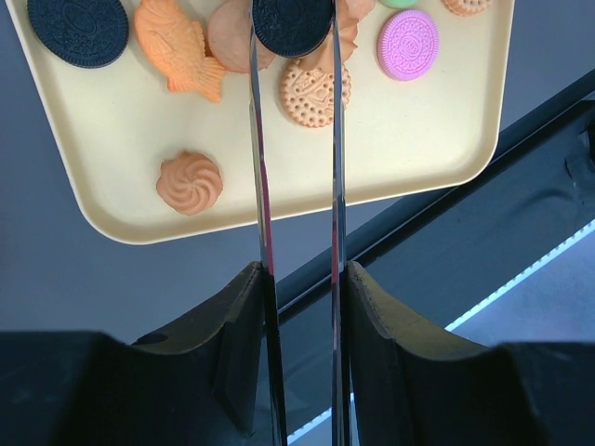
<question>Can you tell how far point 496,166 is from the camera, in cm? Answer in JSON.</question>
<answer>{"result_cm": 32.1}</answer>
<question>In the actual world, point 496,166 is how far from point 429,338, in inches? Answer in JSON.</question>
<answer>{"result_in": 11.7}</answer>
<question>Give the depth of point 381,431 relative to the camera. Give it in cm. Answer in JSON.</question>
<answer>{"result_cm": 7.7}</answer>
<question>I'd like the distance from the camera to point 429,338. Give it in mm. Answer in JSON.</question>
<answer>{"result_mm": 73}</answer>
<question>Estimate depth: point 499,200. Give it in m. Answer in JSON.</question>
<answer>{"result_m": 0.329}</answer>
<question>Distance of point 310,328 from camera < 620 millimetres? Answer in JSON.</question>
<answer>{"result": true}</answer>
